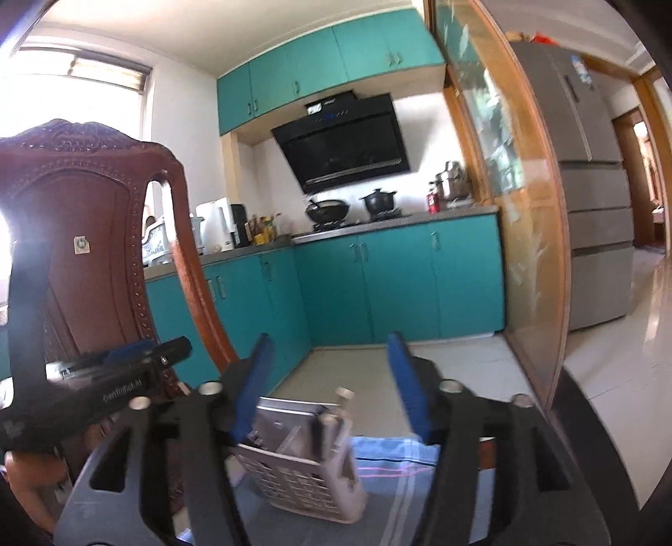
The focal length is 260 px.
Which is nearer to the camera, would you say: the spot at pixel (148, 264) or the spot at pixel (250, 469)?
The spot at pixel (250, 469), by the look of it.

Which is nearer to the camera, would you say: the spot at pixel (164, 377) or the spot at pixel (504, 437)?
The spot at pixel (504, 437), by the look of it.

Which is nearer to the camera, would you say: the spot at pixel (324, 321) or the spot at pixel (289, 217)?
The spot at pixel (324, 321), by the look of it.

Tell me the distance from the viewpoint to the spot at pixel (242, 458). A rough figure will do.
Depth: 10 in.

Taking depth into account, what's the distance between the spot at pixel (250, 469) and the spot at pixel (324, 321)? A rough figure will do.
About 59 in apart.

